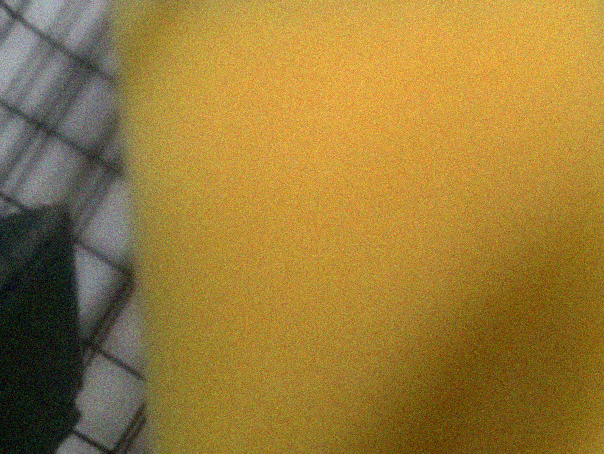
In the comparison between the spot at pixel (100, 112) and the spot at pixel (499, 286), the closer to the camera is the spot at pixel (499, 286).
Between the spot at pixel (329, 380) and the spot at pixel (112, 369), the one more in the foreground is the spot at pixel (329, 380).
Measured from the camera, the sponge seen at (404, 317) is 10.9 centimeters away.
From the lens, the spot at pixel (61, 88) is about 14.2 centimeters away.
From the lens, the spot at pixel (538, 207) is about 11.0 centimeters away.
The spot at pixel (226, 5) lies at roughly 11.0 centimeters from the camera.
